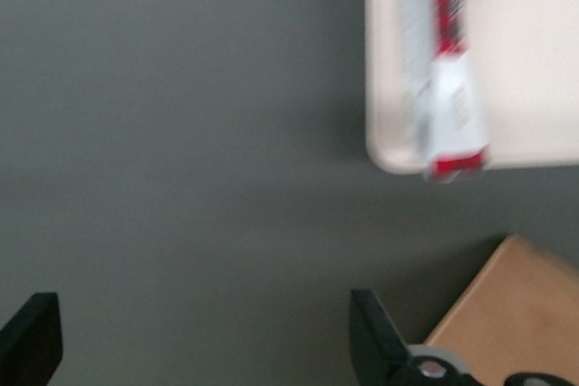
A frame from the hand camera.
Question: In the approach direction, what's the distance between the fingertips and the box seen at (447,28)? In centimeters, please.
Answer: Projected onto the approach axis, the distance from the fingertips to the box seen at (447,28) comes to 18.9 cm.

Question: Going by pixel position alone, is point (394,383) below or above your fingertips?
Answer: Point (394,383) appears below the fingertips in the photo.

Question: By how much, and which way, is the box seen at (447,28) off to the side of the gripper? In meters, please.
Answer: For the fingers to line up with the box seen at (447,28), the hand should shift 0.156 m to the right.

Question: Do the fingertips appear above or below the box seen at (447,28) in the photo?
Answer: The fingertips appear below the box seen at (447,28) in the photo.

